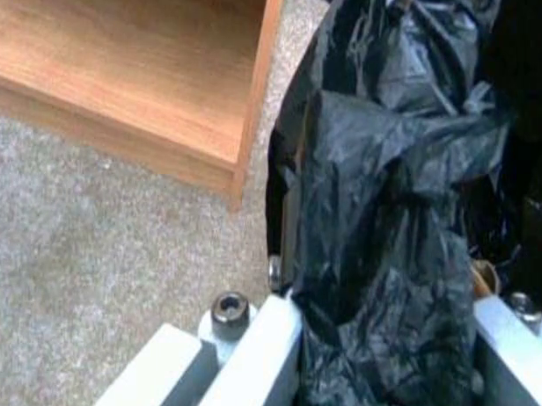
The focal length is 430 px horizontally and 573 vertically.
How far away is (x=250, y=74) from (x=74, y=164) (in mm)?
227

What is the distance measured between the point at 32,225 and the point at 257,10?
1.162 feet

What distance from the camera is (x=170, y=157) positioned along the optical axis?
52.9 cm

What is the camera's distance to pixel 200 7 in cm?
59.8

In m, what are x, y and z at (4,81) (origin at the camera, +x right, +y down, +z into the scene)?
(-0.288, -0.100, 0.487)

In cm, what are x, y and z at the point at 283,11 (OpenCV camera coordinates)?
(2.3, -24.6, 73.2)

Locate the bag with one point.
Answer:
(384, 287)

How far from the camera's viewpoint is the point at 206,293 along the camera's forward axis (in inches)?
19.57

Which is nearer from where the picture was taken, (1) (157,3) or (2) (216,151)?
(2) (216,151)

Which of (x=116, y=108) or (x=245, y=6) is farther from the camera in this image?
(x=245, y=6)

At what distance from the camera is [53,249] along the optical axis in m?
0.484

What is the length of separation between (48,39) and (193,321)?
297 mm

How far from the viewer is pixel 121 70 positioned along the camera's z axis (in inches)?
20.40

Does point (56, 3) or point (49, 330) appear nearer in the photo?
point (49, 330)

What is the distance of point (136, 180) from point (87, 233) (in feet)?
0.240

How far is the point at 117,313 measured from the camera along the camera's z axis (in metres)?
0.469

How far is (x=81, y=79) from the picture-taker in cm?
50.2

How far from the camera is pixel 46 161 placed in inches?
20.72
